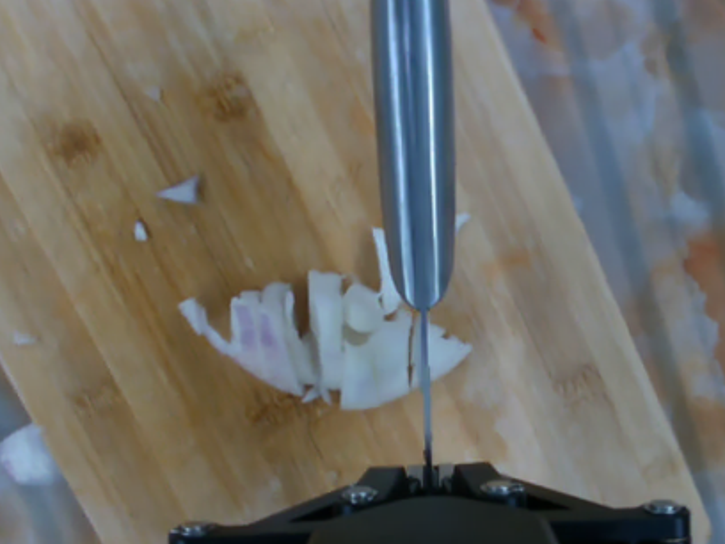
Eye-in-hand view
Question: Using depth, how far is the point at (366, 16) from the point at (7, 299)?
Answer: 7.1 in

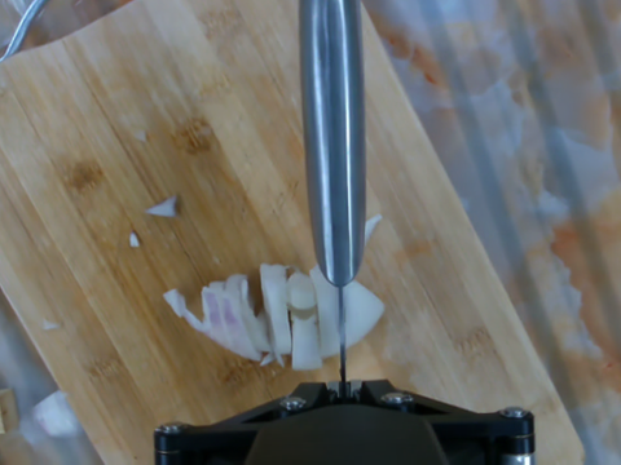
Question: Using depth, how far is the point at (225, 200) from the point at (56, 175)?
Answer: 3.5 in

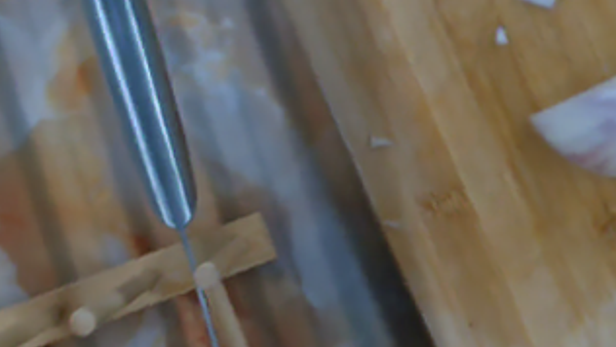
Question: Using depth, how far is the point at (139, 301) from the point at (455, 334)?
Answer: 5.4 in

